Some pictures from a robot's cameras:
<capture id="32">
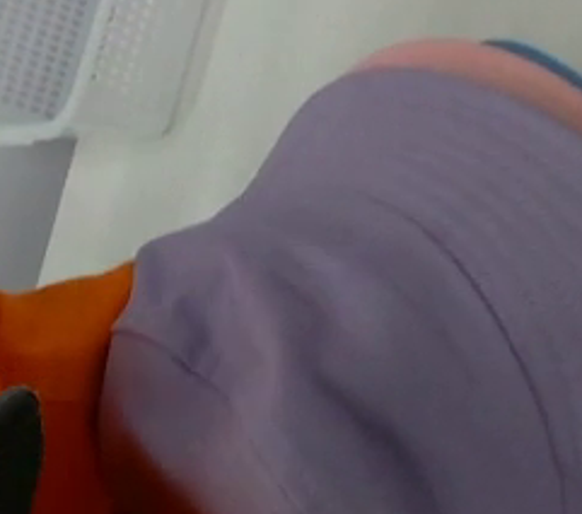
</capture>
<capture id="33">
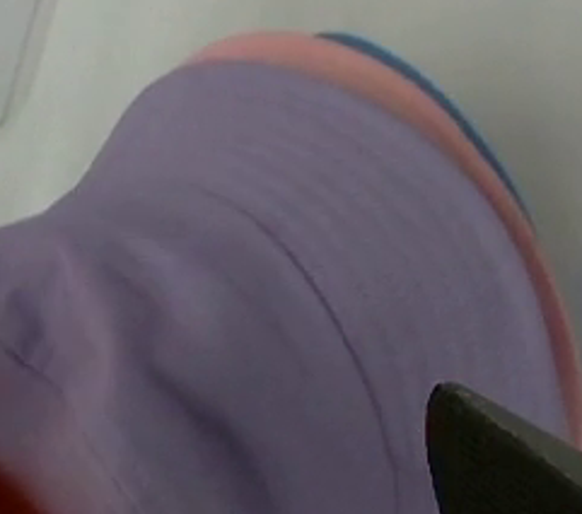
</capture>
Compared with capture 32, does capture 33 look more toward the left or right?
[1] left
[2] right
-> [2]
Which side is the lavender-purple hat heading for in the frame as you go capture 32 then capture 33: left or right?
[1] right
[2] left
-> [2]
